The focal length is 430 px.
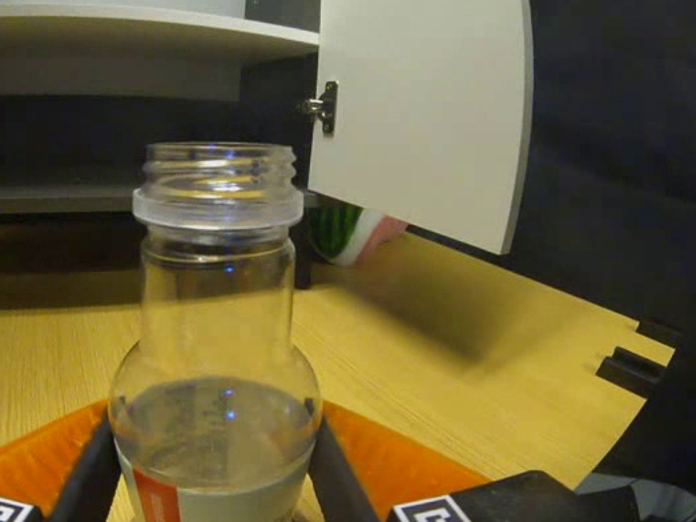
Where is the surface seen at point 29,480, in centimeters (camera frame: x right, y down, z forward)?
(-7.3, 6.8, 7.2)

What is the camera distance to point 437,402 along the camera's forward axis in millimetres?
330

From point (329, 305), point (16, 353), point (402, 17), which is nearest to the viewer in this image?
point (16, 353)

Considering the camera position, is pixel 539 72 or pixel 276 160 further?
pixel 539 72

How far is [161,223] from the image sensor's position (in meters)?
0.086

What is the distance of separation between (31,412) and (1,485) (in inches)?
7.48

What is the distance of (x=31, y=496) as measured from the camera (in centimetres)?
6.6

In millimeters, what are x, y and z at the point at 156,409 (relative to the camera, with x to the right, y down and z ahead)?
(-47, 46, 98)

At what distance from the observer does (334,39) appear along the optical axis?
389 mm

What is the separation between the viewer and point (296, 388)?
0.381 ft

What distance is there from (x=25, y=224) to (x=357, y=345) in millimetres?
541

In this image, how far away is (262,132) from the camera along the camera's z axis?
541 millimetres

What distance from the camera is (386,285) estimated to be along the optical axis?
22.19 inches

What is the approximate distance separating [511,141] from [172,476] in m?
0.278

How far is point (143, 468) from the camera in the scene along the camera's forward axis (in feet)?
0.316

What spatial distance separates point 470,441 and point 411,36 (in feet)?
1.181

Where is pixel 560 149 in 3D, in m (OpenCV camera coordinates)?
(0.536, -0.274, 0.909)

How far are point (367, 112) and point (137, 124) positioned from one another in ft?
1.169

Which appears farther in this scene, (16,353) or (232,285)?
(16,353)

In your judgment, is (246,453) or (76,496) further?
(246,453)

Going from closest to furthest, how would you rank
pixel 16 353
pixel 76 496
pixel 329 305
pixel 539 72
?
pixel 76 496
pixel 16 353
pixel 329 305
pixel 539 72

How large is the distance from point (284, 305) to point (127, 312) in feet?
1.066

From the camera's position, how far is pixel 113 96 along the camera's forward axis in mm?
484
